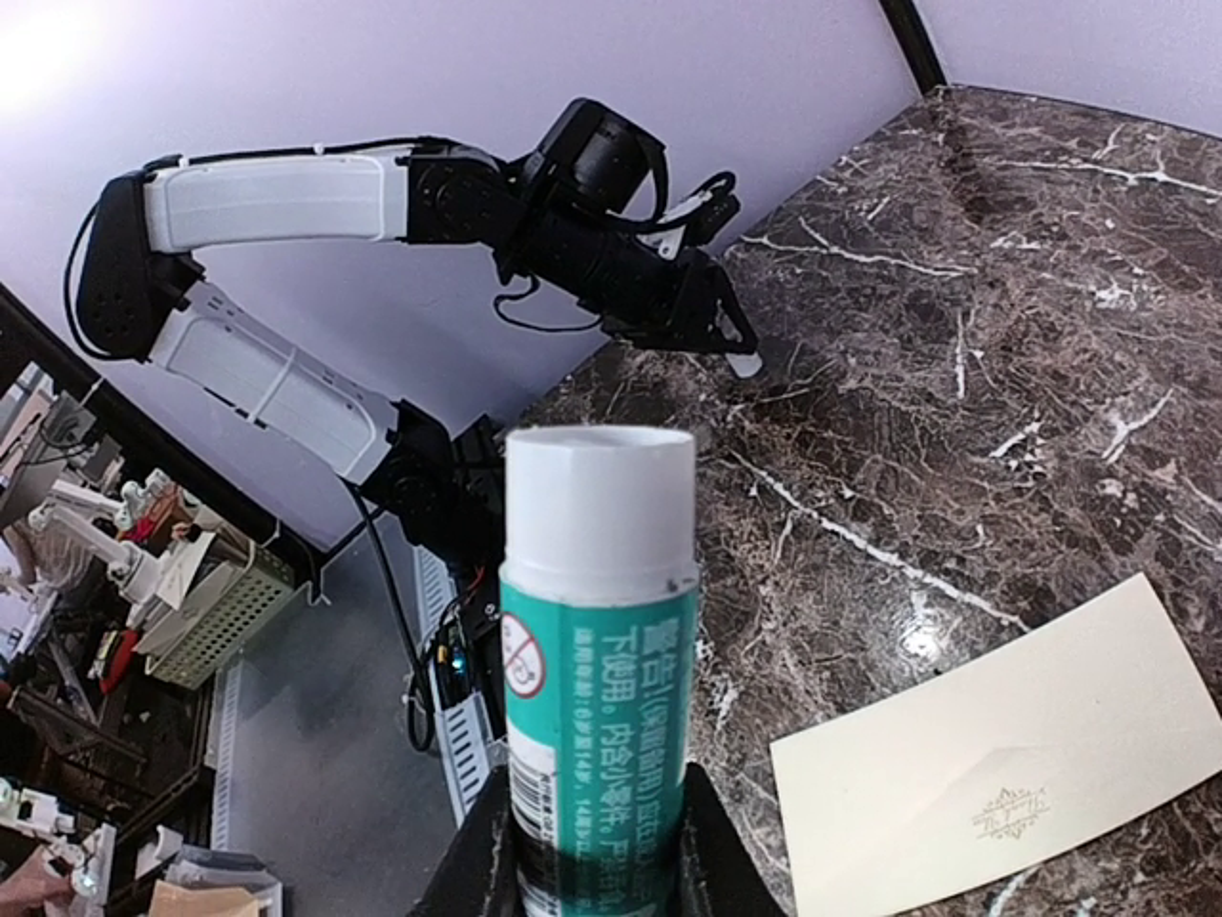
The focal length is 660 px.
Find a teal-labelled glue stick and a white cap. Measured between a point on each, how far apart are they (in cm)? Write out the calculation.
Teal-labelled glue stick: pixel (600, 574), depth ≈ 6.5 cm
White cap: pixel (600, 497), depth ≈ 6.4 cm
Offset in the image plane ≈ 0.8 cm
Depth offset = 6.5 - 6.4 = 0.1 cm
Straight-line distance = √(offset in the image plane² + depth offset²) = √(0.8² + 0.1²) = 0.8 cm
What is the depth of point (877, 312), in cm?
48.0
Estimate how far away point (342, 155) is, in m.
0.359
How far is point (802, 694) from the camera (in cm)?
33.1
